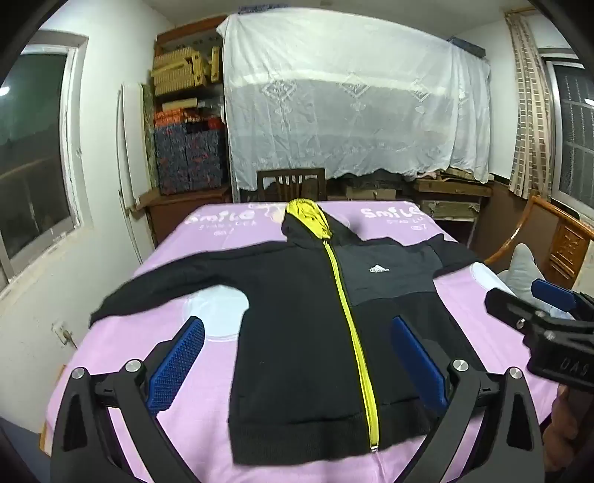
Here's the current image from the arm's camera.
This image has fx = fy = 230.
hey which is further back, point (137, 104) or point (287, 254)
Point (137, 104)

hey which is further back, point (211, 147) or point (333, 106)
Point (211, 147)

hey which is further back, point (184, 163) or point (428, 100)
Point (184, 163)

